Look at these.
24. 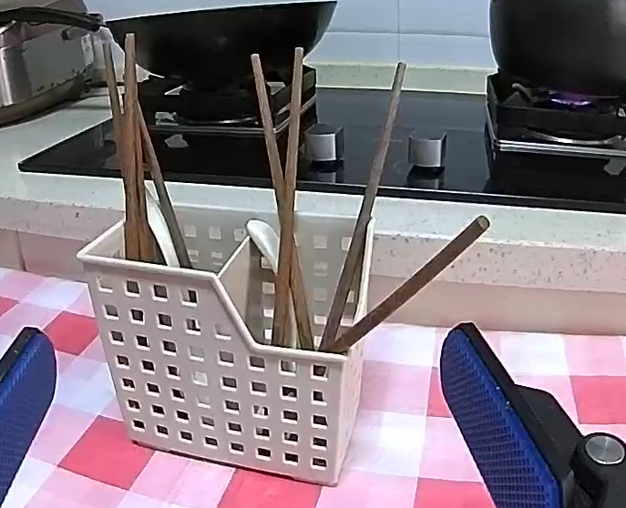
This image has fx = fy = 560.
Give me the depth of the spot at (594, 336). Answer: 17.6 inches
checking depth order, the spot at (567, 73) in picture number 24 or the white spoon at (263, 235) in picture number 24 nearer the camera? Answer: the white spoon at (263, 235) in picture number 24
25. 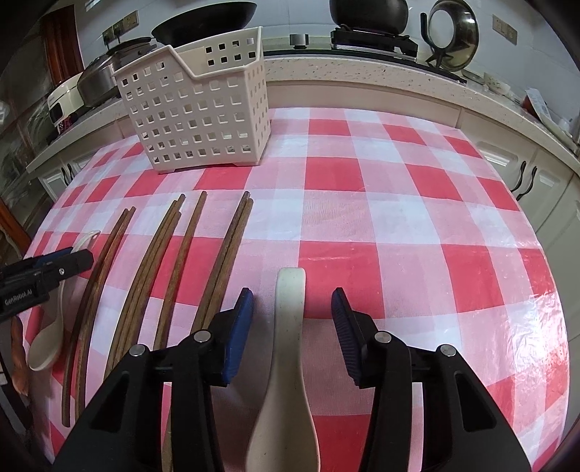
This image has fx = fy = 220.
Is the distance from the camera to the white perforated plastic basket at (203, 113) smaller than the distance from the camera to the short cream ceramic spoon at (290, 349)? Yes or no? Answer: no
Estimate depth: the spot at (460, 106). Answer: 10.4 inches
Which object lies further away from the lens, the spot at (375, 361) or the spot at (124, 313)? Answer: the spot at (124, 313)
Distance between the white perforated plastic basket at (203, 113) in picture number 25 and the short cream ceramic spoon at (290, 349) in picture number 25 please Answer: 8.2 inches
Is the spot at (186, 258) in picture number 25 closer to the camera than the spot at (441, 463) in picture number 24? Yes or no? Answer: yes
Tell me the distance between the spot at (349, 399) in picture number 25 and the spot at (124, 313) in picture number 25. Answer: 6.5 inches
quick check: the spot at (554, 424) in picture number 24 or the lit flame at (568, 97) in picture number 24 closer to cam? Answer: the spot at (554, 424) in picture number 24
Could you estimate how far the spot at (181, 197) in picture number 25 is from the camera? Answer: 7.8 inches
